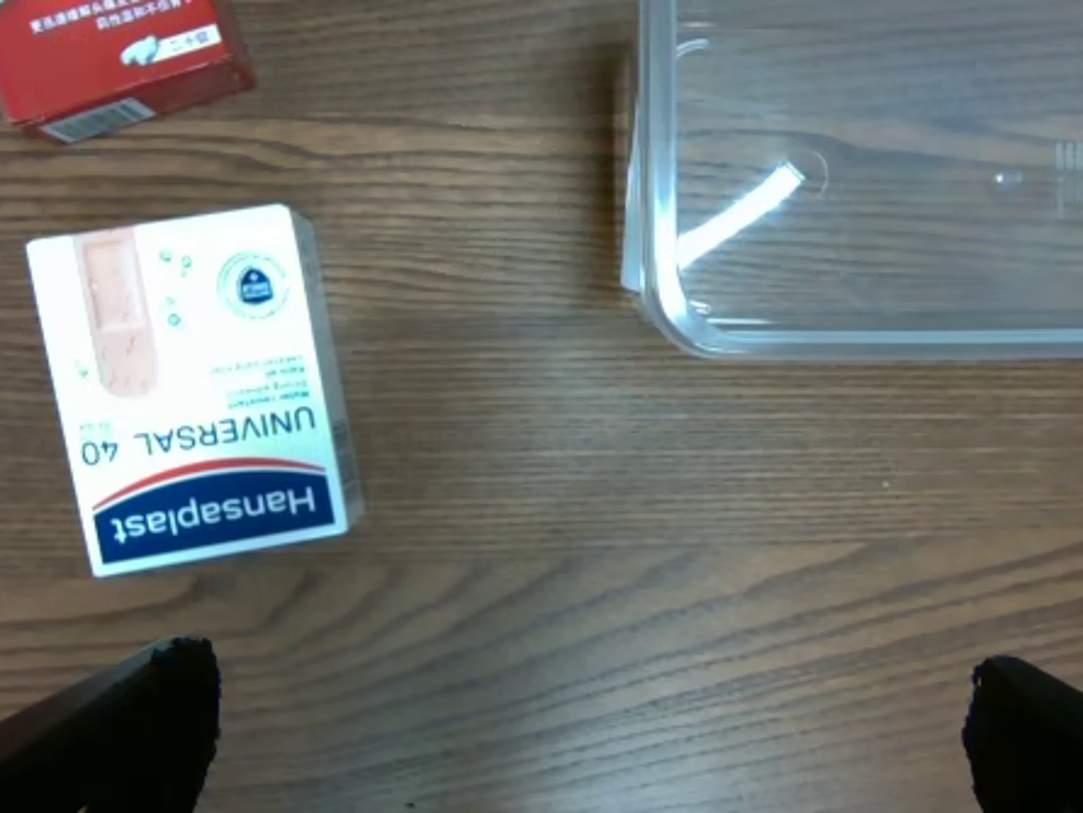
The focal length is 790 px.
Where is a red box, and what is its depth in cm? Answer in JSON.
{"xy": [108, 40], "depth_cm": 24.4}
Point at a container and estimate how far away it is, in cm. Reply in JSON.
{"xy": [1001, 161], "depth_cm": 30.6}
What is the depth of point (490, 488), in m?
0.294
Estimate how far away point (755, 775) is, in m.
0.312
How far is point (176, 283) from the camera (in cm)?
24.5
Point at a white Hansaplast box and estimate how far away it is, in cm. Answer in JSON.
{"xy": [183, 303], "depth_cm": 24.6}
